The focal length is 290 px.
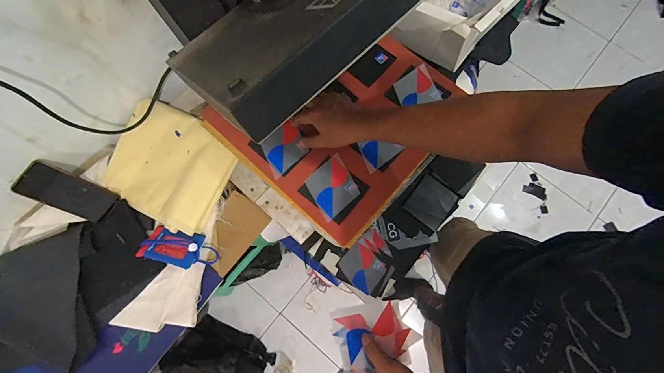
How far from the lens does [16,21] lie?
0.425 metres

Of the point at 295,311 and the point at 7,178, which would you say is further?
the point at 295,311

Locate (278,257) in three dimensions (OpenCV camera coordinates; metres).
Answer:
(-0.225, 0.298, 1.195)

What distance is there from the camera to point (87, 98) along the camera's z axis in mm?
580

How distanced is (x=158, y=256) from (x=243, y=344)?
2.538ft

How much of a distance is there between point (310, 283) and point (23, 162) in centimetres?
93.8

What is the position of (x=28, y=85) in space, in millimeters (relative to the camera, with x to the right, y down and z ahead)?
(-518, -172, 487)

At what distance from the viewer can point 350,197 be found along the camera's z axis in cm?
52.1

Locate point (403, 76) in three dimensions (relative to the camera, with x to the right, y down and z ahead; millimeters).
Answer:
(142, -219, 567)

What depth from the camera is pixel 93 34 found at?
517 millimetres

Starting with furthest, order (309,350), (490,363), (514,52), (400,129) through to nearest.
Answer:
(514,52)
(309,350)
(400,129)
(490,363)

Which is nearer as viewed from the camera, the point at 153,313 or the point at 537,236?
the point at 153,313

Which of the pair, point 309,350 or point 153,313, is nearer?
point 153,313

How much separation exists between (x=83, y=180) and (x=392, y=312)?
2.309 feet

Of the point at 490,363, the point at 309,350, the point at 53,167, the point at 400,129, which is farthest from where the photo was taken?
the point at 309,350

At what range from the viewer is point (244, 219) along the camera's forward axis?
697 mm

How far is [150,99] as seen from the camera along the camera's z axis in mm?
684

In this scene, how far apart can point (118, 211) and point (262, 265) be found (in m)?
0.617

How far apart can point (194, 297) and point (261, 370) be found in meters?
0.688

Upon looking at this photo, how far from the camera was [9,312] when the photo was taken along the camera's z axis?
634 millimetres

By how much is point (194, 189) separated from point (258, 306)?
0.739 metres

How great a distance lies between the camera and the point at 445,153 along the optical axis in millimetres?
401

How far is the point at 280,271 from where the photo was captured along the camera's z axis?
3.929 ft
